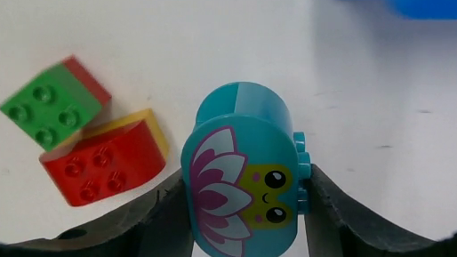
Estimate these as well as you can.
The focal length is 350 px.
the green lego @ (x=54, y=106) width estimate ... 3.6cm.
